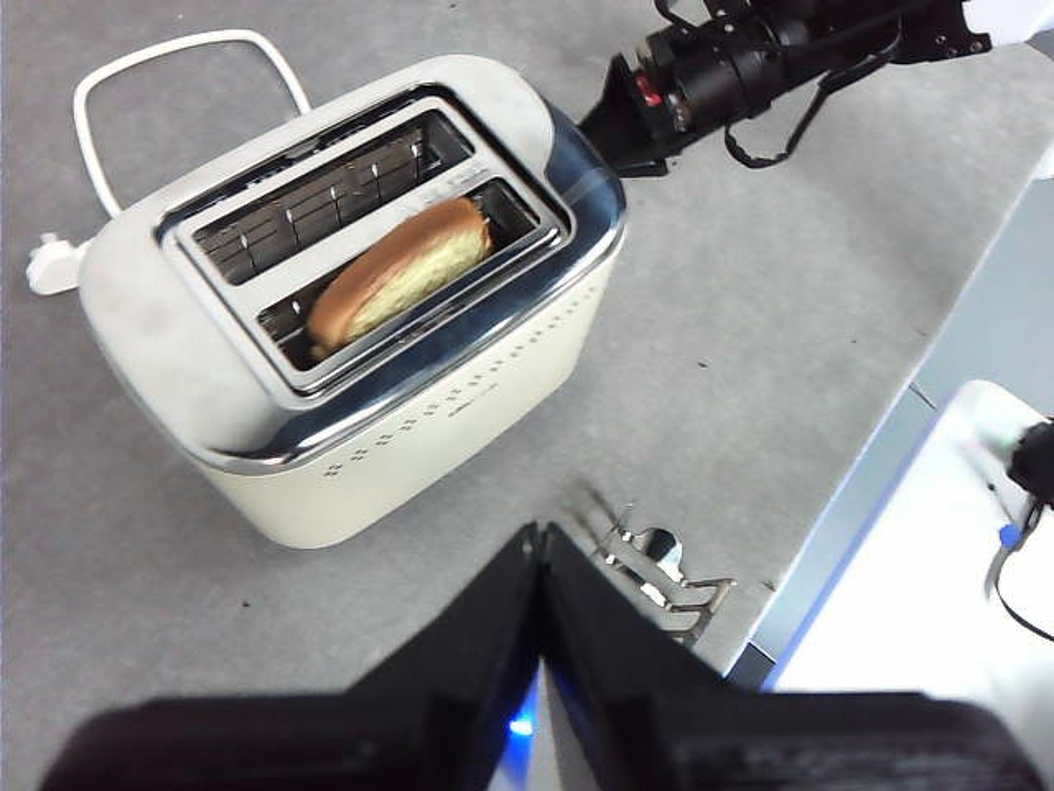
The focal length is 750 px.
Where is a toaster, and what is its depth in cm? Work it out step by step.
Location: (203, 279)
Edge pixels: (159, 426), (585, 142)
Size in pixels = √((585 - 159)² + (426 - 142)²) = 512 px
Real size ≈ 24.5 cm
Depth = focal length × real size / size in pixels = 750 × 24.5 / 512 = 35.9 cm
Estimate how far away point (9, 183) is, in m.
0.546
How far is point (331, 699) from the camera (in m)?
0.057
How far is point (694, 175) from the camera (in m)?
0.628
